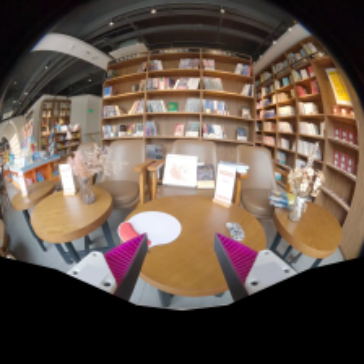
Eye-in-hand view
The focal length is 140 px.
For this image, determine the depth of the round wooden table at (192, 257). [metres]
0.416 m
Could you work out the distance between the round white mouse mat at (155, 226) and the white sign at (180, 169)? [metres]
0.817 m
I want to know how far pixel (177, 280) is from the camera. [metres]
0.328 m
